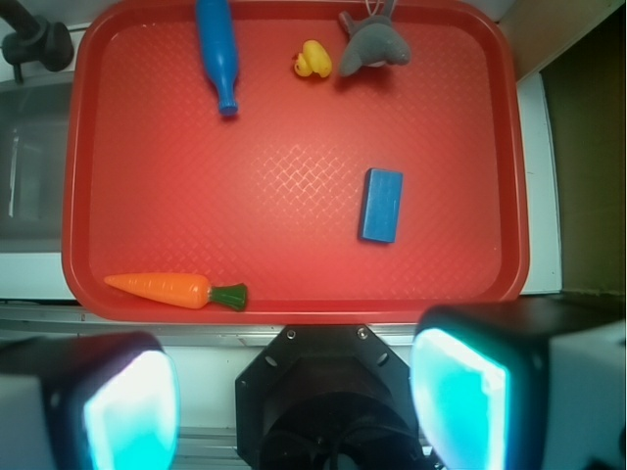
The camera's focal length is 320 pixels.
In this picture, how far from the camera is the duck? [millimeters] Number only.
276
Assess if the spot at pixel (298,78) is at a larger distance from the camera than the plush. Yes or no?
Yes.
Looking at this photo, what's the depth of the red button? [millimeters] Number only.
No red button visible.
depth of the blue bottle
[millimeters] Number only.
271
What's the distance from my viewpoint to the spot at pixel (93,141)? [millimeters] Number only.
288
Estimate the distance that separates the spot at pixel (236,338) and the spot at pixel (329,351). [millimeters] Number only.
83
